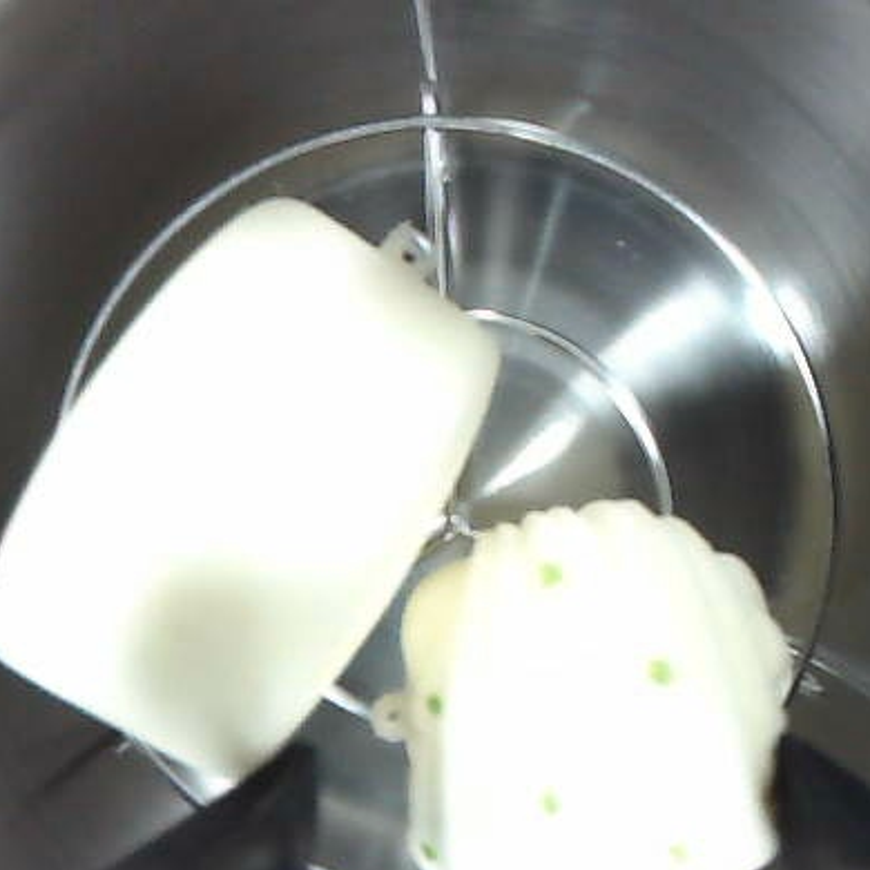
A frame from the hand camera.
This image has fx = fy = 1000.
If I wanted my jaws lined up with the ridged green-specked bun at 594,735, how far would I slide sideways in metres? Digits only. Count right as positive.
0.004
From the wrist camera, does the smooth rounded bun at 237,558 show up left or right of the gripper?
left
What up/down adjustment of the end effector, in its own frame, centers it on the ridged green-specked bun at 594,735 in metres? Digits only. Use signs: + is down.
-0.012
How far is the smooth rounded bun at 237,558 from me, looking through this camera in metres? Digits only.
0.103
